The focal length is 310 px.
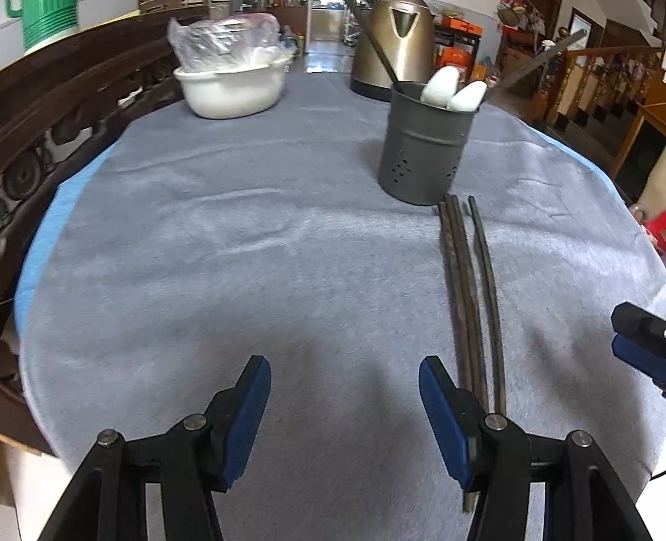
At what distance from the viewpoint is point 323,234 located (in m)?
0.239

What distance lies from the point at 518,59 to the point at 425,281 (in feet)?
16.424

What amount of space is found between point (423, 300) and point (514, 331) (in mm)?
73

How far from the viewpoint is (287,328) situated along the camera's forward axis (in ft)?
0.607

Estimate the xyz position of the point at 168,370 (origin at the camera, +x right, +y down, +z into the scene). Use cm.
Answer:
(-9.8, 5.8, 15.9)

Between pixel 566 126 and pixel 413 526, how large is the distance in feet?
11.080

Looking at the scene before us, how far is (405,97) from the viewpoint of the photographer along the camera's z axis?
21.2 cm

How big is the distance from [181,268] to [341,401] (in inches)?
5.77

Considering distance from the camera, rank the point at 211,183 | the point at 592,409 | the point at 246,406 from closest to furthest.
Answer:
the point at 246,406
the point at 592,409
the point at 211,183

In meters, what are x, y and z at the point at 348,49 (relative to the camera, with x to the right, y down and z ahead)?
(0.192, -3.224, 3.667)

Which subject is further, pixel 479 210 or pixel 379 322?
pixel 479 210

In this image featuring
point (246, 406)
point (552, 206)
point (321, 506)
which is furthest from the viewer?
point (552, 206)

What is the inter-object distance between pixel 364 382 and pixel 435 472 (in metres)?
0.065

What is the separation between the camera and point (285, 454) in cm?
13.6

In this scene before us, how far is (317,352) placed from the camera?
0.176 metres

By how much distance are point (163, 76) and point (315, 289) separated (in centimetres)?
65.3

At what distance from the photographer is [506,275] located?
226mm

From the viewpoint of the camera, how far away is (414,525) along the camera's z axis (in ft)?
0.368

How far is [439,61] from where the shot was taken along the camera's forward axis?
126.98 inches

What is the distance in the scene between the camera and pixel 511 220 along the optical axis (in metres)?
0.277

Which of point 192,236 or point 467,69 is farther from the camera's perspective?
point 467,69

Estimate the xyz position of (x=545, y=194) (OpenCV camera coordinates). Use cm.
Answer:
(27.5, -10.3, 32.6)

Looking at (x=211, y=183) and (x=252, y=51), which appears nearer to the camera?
(x=211, y=183)
